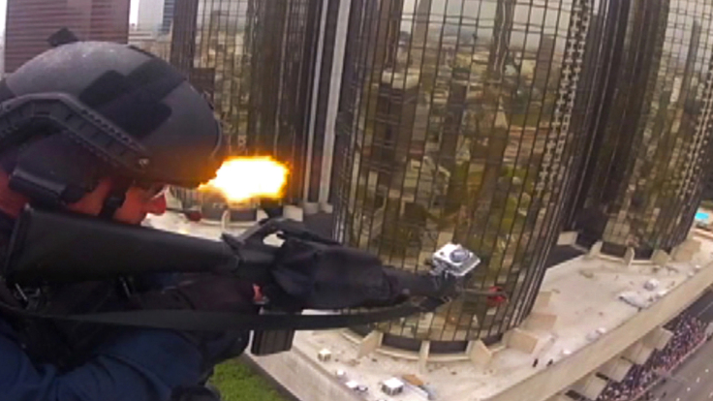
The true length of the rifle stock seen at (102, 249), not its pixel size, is 0.278 m.
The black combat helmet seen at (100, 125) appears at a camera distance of 0.774 m.
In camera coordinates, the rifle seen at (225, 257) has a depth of 0.896 m.
